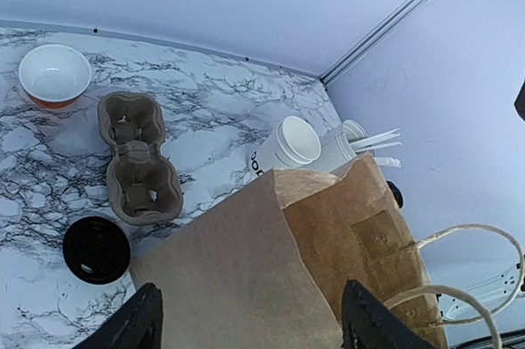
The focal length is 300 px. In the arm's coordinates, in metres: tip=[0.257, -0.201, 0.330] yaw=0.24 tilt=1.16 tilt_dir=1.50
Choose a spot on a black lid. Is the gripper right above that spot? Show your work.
Black lid: at (95, 243)
Going straight down, the gripper lands at: (107, 311)
Gap right in the picture ~ -0.030 m
Gap up in the picture ~ 0.084 m
Picture right, in the arm's axes = (cos(yaw), sin(yaw)) = (cos(0.24), sin(0.24)) = (0.971, 0.238)
Picture up, in the arm's axes = (-sin(yaw), cos(yaw)) = (-0.238, 0.971)
Move = gap right * picture right + gap up * picture up = -0.030 * (0.971, 0.238) + 0.084 * (-0.238, 0.971) = (-0.049, 0.074) m
New position = tip + move = (0.257, -0.201) + (-0.049, 0.074) = (0.208, -0.127) m
Length of the move = sqrt((-0.049)**2 + 0.074**2) = 0.089 m
Lined up (within 0.02 m)? 0.089 >= 0.02, so no
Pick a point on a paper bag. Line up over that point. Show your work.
Paper bag: at (254, 276)
Going straight down, the gripper lands at: (107, 311)
Gap right in the picture ~ 0.038 m
Gap up in the picture ~ 0.020 m
Picture right, in the arm's axes = (cos(yaw), sin(yaw)) = (cos(0.24), sin(0.24)) = (0.971, 0.238)
Picture up, in the arm's axes = (-sin(yaw), cos(yaw)) = (-0.238, 0.971)
Move = gap right * picture right + gap up * picture up = 0.038 * (0.971, 0.238) + 0.020 * (-0.238, 0.971) = (0.032, 0.028) m
New position = tip + move = (0.257, -0.201) + (0.032, 0.028) = (0.289, -0.173) m
Length of the move = sqrt(0.032**2 + 0.028**2) = 0.043 m
Lined up before the move (within 0.02 m)? 0.043 >= 0.02, so no
